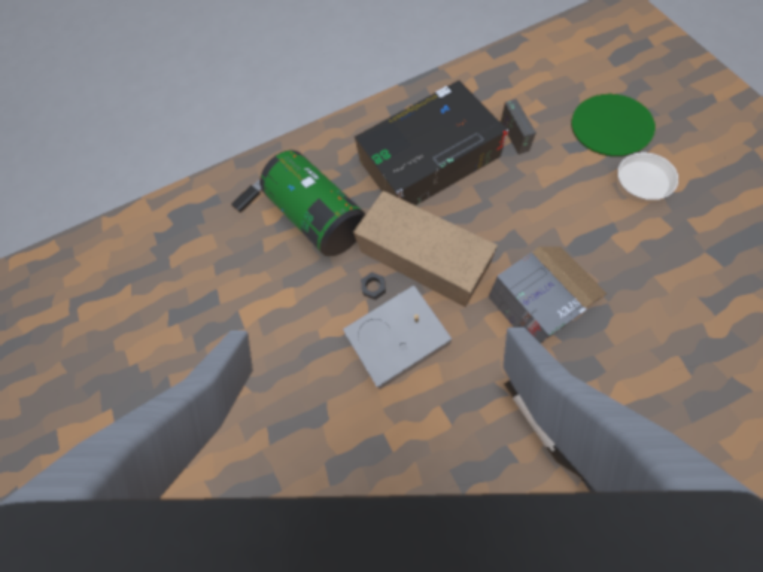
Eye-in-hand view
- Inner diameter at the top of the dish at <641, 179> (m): 0.060 metres
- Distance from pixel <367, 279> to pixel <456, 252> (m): 0.102 metres
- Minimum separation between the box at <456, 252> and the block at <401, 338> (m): 0.013 metres
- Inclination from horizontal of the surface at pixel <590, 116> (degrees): 0 degrees
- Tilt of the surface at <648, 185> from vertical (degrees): 90 degrees
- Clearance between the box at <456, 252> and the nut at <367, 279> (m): 0.017 metres
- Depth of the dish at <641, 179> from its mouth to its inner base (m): 0.010 metres
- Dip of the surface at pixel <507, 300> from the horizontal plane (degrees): 89 degrees
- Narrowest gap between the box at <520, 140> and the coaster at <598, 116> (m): 0.060 metres
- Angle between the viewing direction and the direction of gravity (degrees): 22 degrees
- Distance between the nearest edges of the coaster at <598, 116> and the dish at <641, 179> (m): 0.010 metres
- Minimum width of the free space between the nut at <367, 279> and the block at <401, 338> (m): 0.017 metres
